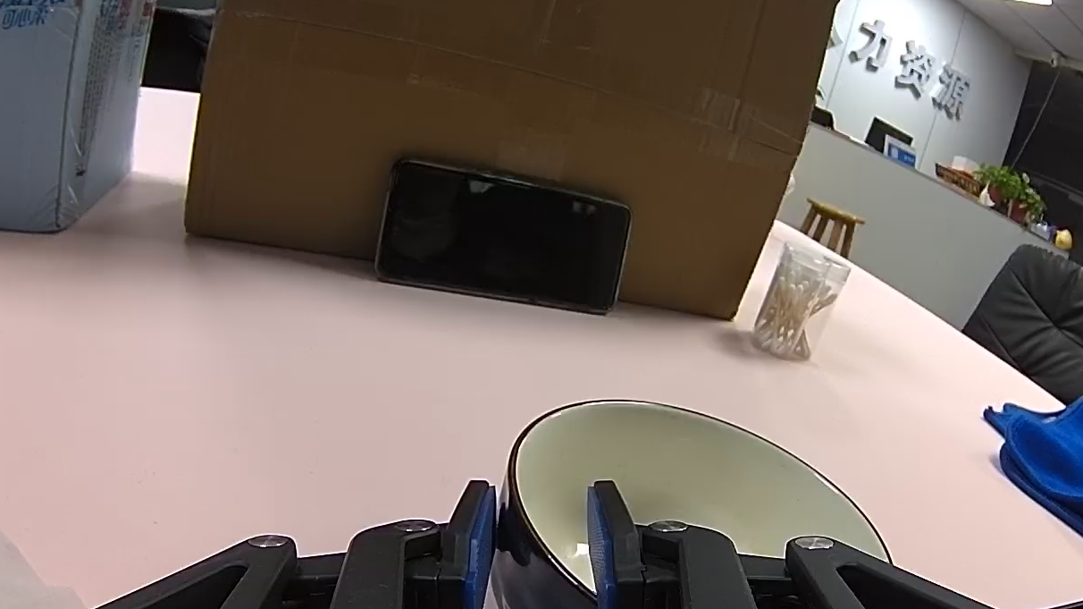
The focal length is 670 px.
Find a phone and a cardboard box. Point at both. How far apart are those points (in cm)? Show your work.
Phone: pixel (503, 234), depth ≈ 43.2 cm
Cardboard box: pixel (494, 76), depth ≈ 40.2 cm
Difference across the image ≈ 9.9 cm
Depth difference = 43.2 - 40.2 = 3.0 cm
Straight-line distance = √(difference across the image² + depth difference²) = √(9.9² + 3.0²) = 10.3 cm
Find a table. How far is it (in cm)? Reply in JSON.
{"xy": [190, 380], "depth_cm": 25.3}
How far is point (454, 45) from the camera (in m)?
0.386
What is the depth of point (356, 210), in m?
0.417
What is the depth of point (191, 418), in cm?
23.1
